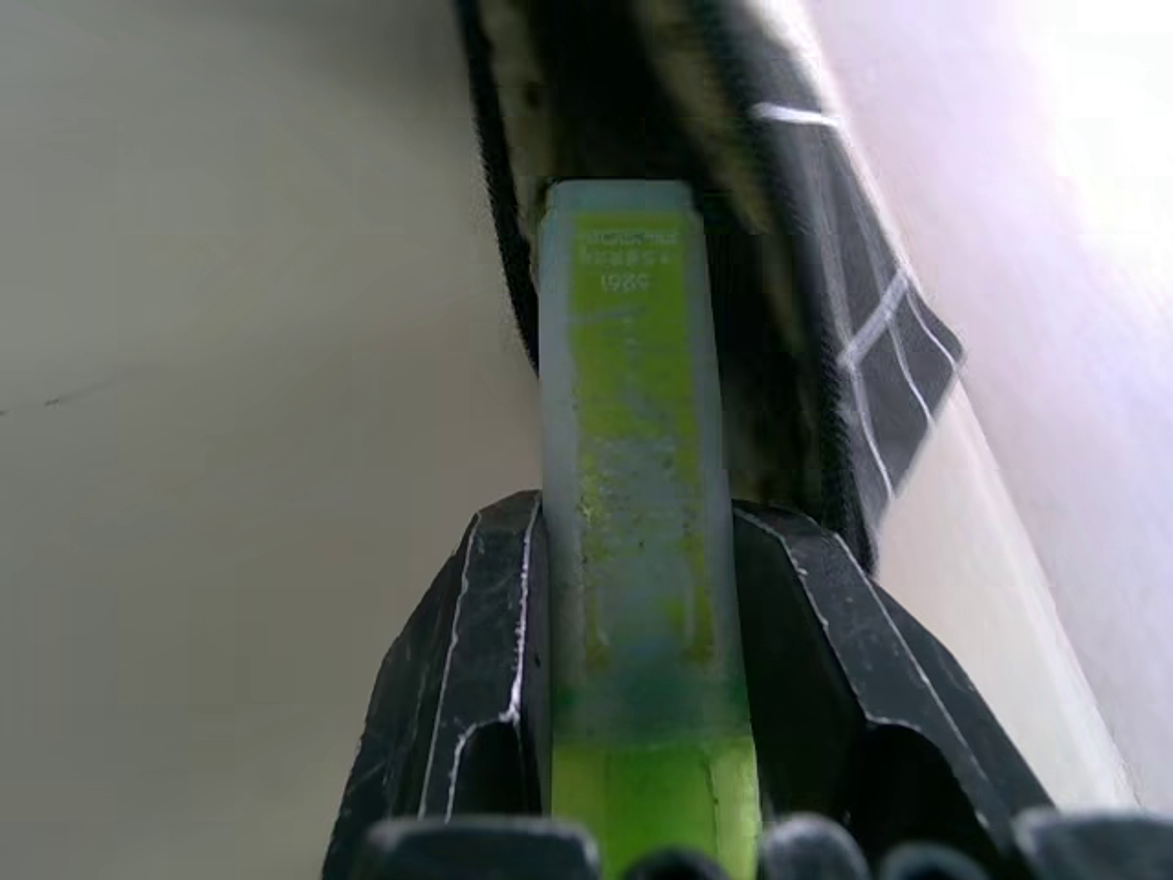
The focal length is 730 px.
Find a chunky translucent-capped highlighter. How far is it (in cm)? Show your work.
Pixel: (633, 497)
Endpoints: (548, 532), (732, 527)
Apparent size = √((732 - 548)² + (532 - 527)²) = 184 px
Real size ≈ 2.2 cm
Depth = focal length × real size / apparent size = 730 × 2.2 / 184 = 8.7 cm
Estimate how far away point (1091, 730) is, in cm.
19.4
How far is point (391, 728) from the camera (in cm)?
5.8
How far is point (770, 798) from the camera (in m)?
0.075
